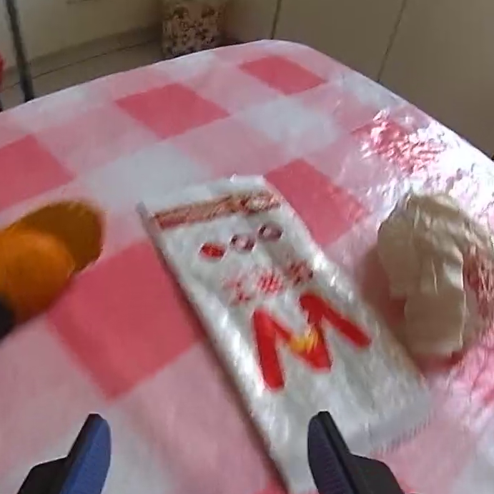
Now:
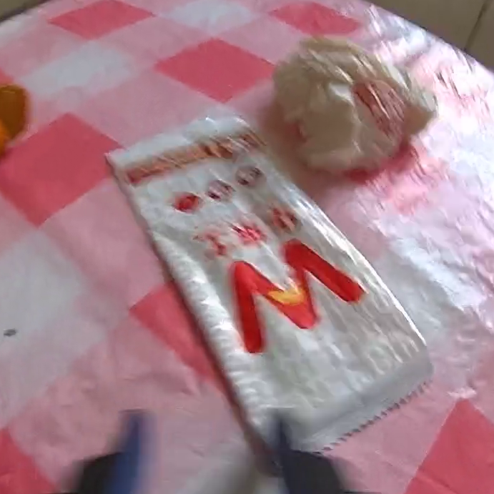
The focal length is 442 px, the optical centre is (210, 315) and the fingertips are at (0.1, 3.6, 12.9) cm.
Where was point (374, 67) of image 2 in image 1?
[482, 240]
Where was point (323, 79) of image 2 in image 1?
[436, 256]
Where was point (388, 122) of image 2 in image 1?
[487, 305]
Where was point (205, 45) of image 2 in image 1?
[289, 167]
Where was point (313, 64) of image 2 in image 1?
[427, 235]
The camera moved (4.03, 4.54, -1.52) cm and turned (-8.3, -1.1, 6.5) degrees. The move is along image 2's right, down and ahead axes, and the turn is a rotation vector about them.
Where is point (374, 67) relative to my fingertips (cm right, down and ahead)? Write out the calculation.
In image 1: (482, 240)
Lens distortion: too large to triangulate
Estimated depth: about 17.1 cm
Right of the camera: about 7.7 cm
Down from the camera: about -11.5 cm
Offset = (right, down, depth) - fingertips = (7.7, -11.5, 17.1) - (0.1, 3.6, 12.9) = (7.6, -15.1, 4.2) cm
Between the fingers? no
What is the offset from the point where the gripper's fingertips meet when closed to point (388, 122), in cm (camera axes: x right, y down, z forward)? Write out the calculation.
In image 1: (487, 305)
Lens distortion: too large to triangulate
Estimated depth: about 17.3 cm
Right of the camera: about 8.0 cm
Down from the camera: about -8.7 cm
Offset = (right, down, depth) - fingertips = (8.0, -8.7, 17.3) - (0.1, 3.6, 12.9) = (7.9, -12.3, 4.4) cm
Between the fingers? no
